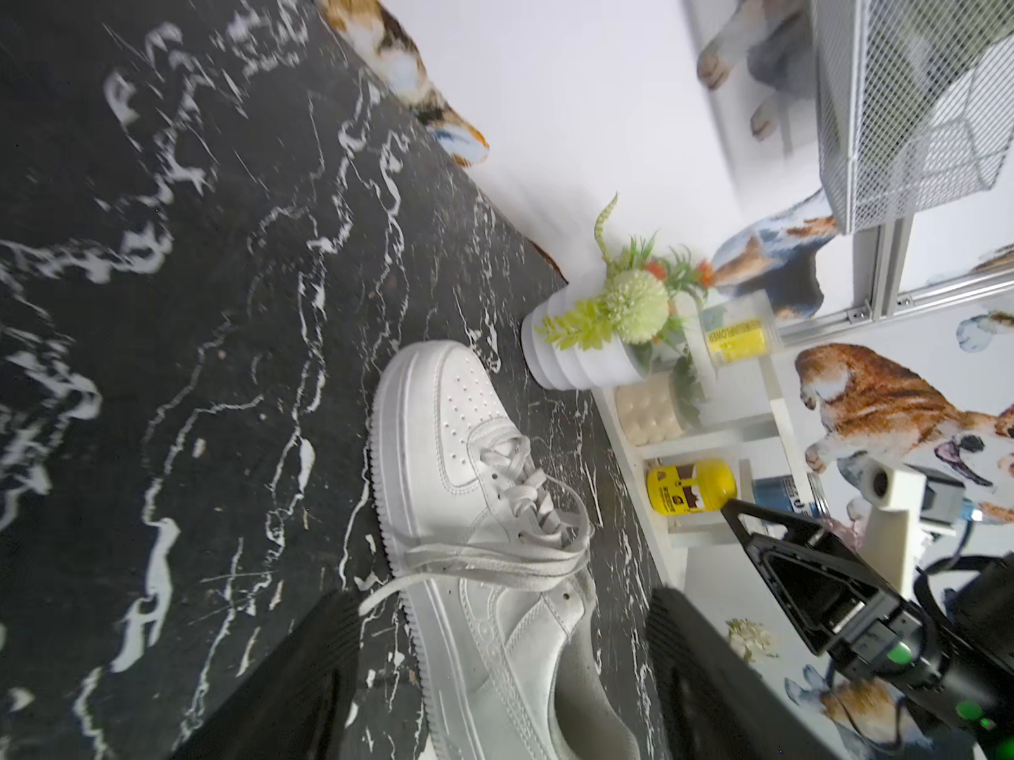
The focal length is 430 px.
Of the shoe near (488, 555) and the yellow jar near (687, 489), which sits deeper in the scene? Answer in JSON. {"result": "yellow jar"}
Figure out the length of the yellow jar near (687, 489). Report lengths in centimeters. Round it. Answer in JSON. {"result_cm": 13}
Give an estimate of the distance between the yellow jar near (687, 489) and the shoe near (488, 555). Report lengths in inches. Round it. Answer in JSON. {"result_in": 19}
